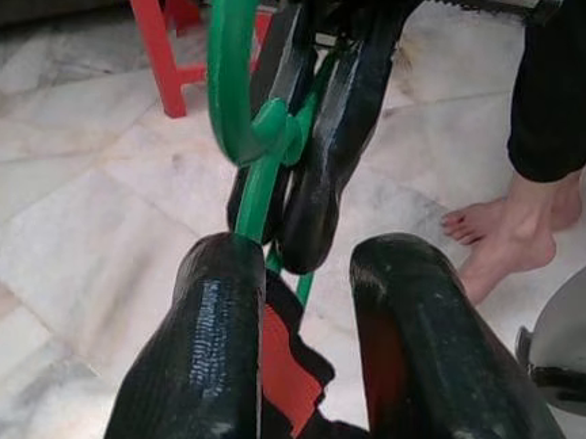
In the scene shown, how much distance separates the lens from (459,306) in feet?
0.236

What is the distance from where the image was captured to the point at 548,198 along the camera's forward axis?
0.757 metres

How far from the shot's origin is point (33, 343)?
0.993 m

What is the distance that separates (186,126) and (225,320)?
1197mm

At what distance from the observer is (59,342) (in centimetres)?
98.7

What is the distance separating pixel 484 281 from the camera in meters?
0.808

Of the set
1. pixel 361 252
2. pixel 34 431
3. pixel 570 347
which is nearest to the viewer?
pixel 361 252

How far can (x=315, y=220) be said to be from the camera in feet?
0.492

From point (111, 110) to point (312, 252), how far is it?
4.069 ft

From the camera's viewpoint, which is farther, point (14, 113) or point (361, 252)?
point (14, 113)

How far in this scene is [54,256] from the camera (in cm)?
108.5

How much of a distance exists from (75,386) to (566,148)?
2.801 ft

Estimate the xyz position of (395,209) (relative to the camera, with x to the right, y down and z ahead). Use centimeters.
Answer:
(19.7, -2.0, 106.5)

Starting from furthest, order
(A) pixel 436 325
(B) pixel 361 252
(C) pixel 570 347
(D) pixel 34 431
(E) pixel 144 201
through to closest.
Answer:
(E) pixel 144 201 → (D) pixel 34 431 → (C) pixel 570 347 → (B) pixel 361 252 → (A) pixel 436 325

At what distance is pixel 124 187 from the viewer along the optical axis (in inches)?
45.34

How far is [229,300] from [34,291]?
3.624 feet

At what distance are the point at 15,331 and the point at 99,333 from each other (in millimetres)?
173

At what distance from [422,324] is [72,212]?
1.171 m

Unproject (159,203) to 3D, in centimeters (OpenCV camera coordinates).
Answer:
(-27.6, -3.2, 111.8)

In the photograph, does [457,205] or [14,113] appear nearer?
[457,205]

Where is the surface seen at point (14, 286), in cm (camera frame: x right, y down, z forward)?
(-55.5, 13.4, 106.1)

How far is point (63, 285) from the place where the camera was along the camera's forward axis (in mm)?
1047
